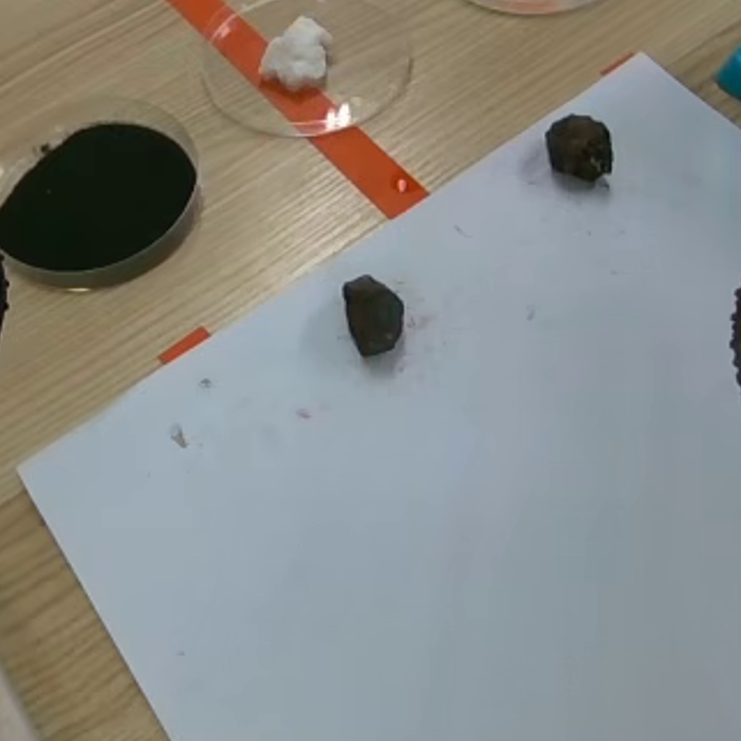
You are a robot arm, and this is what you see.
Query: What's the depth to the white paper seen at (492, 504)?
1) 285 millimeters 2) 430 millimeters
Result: 1
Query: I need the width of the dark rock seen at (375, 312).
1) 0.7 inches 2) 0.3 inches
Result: 1
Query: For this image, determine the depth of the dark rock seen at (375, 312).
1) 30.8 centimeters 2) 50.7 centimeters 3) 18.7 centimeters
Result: 1
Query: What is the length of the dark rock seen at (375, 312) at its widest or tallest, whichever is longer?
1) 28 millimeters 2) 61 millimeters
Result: 1
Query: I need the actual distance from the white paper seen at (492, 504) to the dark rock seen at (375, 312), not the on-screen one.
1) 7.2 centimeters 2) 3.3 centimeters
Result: 1
